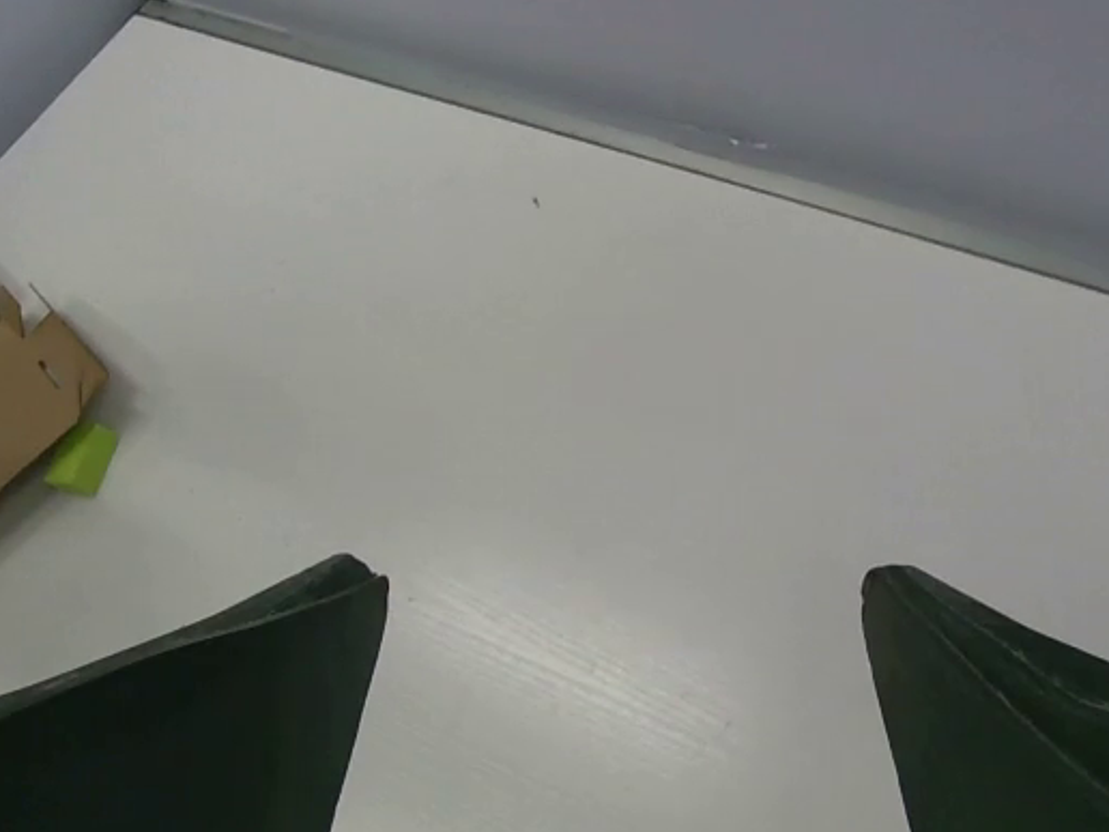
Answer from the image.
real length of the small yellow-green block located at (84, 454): 53 mm
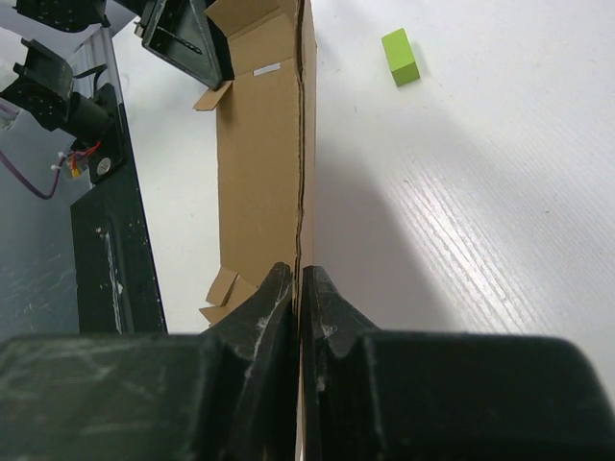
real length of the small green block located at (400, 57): 55 mm
